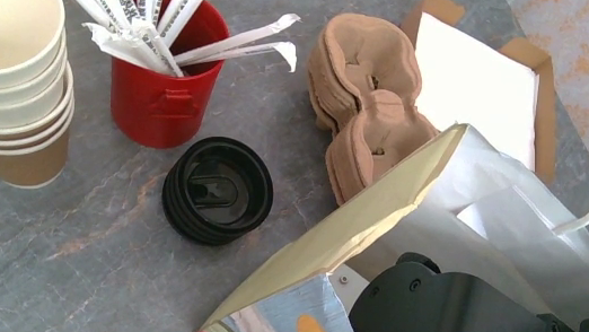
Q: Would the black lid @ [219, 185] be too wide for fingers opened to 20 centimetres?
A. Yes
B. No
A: B.
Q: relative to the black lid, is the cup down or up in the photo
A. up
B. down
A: A.
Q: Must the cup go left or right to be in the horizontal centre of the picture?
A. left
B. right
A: B.
